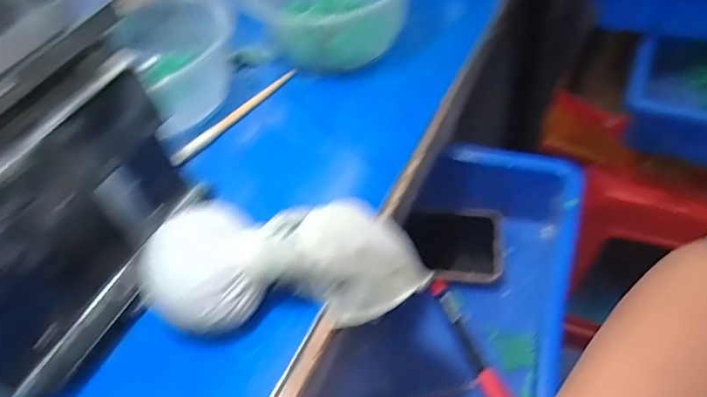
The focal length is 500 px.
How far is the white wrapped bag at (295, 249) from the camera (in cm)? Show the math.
Endpoints: (138, 269), (430, 270)
Physical span ≈ 15.7 cm
Span in pixels = sqrt((430 - 138)^2 + (270 - 269)^2) = 292 px
Depth = focal length * physical span / span in pixels = 500 * 15.7 / 292 = 26.9 cm
